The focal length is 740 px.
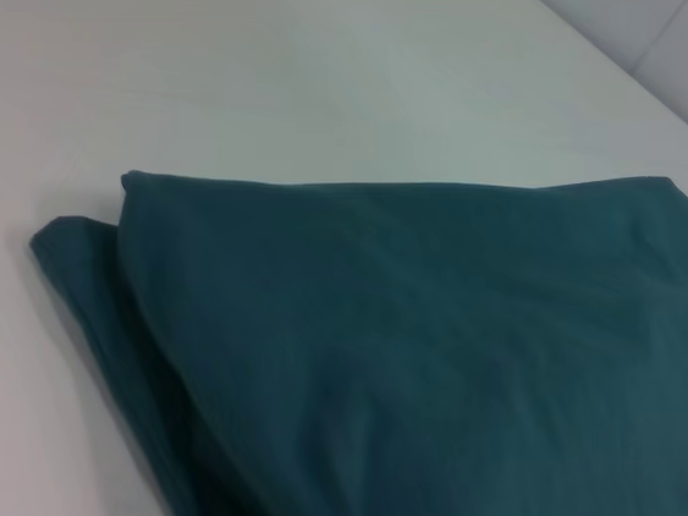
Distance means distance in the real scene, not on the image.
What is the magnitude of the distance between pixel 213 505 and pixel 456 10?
71.0 centimetres

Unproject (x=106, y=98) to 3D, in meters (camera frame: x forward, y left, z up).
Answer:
(0.370, 0.118, 0.079)

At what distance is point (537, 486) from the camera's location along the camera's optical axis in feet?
0.81

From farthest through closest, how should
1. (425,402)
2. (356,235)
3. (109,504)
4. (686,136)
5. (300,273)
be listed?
(686,136), (356,235), (300,273), (425,402), (109,504)

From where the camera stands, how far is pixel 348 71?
21.37 inches

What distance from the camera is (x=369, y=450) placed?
22.2 cm

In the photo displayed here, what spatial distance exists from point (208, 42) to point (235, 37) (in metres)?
0.03

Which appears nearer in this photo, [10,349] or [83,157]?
[10,349]

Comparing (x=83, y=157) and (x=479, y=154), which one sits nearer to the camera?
(x=83, y=157)

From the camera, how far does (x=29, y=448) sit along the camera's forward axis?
0.698ft

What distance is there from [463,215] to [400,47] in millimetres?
285

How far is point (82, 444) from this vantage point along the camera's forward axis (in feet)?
0.72

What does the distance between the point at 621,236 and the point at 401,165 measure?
0.15m

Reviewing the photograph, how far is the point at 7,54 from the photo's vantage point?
1.179ft

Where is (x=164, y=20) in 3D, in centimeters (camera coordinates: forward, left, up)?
(46.8, 11.2, 14.9)

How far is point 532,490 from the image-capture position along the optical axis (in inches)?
9.68

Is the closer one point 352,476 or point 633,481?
point 352,476

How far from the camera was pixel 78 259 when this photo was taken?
0.26m

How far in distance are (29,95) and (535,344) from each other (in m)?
0.25

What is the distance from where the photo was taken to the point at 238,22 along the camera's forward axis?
1.699 feet

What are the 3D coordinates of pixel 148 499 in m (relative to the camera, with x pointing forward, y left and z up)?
(0.217, 0.057, -0.071)

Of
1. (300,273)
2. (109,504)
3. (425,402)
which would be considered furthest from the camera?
(300,273)

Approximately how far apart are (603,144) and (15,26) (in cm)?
51.1
